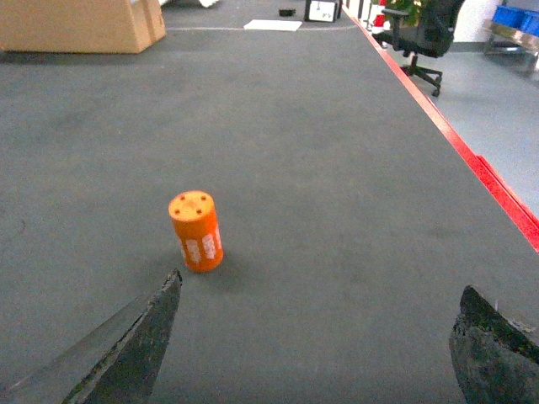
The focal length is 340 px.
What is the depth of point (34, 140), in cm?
62.8
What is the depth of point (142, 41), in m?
1.08
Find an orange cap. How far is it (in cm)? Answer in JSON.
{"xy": [194, 231], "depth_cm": 33.6}
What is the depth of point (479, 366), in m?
0.09
